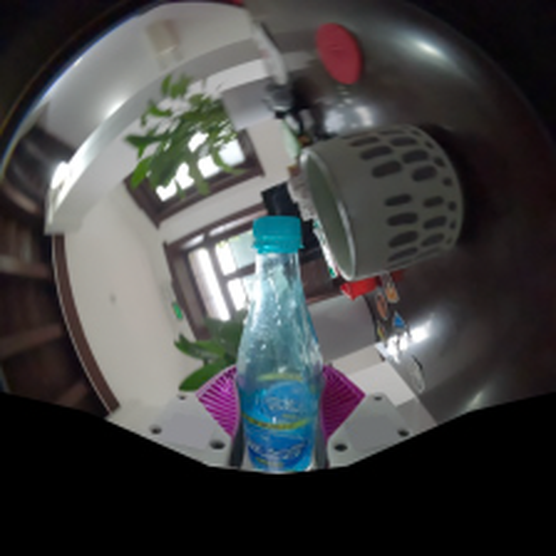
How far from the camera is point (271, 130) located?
10.222 ft

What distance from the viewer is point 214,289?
12.809 ft

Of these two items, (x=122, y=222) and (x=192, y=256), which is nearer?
(x=122, y=222)

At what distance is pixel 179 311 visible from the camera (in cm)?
358.1

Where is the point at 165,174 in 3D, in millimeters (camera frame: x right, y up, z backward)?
(-354, 315, -548)

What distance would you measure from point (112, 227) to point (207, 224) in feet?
5.39

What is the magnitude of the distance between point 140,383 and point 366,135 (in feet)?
10.76

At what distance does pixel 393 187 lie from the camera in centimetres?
10.8

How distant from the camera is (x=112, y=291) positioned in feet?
7.68

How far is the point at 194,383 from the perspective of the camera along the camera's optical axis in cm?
51.6

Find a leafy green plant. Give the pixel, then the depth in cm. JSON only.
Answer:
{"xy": [187, 137], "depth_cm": 50.8}

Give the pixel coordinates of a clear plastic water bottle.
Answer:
(281, 348)

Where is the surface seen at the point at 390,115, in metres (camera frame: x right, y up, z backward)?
(0.092, 0.133, -0.121)

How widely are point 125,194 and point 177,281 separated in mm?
1898

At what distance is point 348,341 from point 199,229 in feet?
11.27

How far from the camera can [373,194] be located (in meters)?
0.11

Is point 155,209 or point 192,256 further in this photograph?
point 192,256

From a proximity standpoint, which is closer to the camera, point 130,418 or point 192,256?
point 130,418

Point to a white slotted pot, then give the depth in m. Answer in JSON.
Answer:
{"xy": [378, 194], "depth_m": 0.112}

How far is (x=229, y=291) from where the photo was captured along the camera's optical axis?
3.90m
